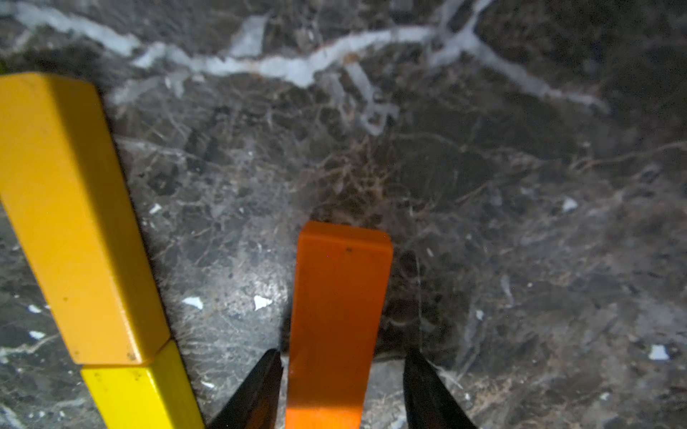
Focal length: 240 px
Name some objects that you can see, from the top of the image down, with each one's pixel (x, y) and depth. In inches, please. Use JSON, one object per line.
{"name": "yellow block", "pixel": [64, 195], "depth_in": 2.8}
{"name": "orange block", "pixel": [342, 272], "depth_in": 2.9}
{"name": "yellow block", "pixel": [157, 394], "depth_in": 3.6}

